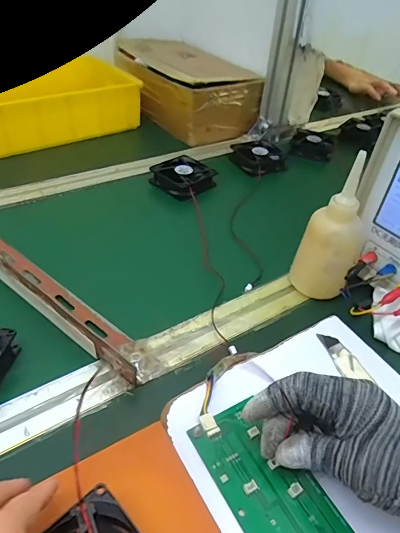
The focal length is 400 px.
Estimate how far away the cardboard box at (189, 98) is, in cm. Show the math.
Edge pixels: (115, 54), (258, 116)
Actual size ≈ 31.5 cm
Apparent size = √((258 − 115)² + (116 − 54)²) = 156 px
Depth = focal length × actual size / apparent size = 400 × 31.5 / 156 = 80.8 cm
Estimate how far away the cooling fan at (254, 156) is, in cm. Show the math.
Edge pixels: (231, 161), (282, 154)
Actual size ≈ 9.0 cm
Apparent size = √((282 − 231)² + (161 − 154)²) = 51 px
Depth = focal length × actual size / apparent size = 400 × 9.0 / 51 = 70.6 cm
